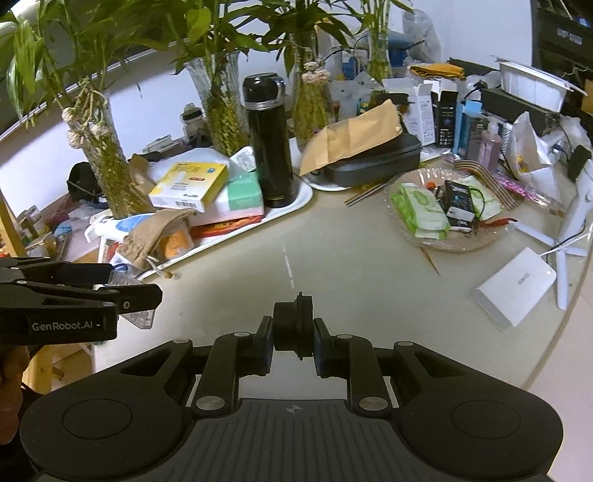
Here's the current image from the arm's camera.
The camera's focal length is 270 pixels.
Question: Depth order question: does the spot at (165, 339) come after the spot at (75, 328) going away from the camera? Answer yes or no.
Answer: yes

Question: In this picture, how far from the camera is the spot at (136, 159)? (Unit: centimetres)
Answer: 52.4 centimeters

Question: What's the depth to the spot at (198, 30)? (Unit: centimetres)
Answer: 28.6 centimeters

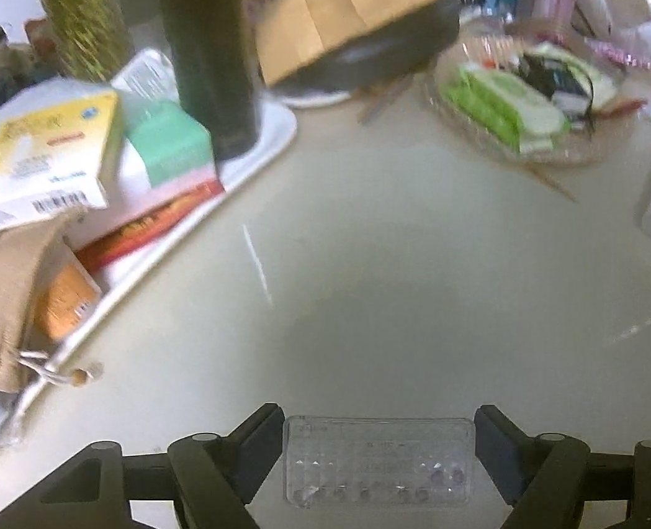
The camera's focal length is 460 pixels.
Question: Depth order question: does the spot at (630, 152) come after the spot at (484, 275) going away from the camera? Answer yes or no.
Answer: yes

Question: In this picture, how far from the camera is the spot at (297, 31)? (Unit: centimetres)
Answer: 38.4 centimeters

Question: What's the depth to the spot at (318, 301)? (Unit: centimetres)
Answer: 30.5 centimeters

